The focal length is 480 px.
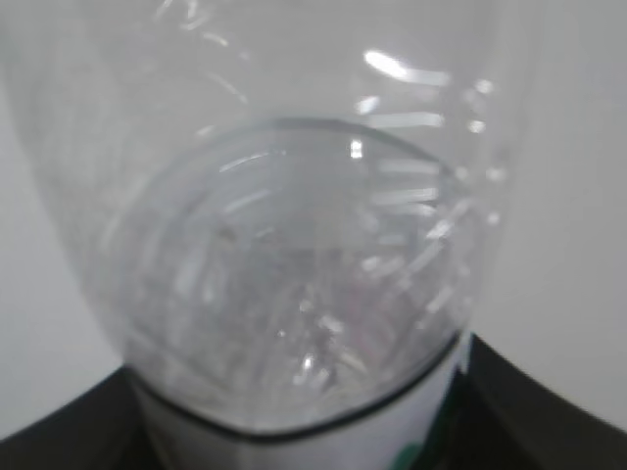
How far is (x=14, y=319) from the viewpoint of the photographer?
302 mm

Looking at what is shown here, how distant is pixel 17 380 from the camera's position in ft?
0.96
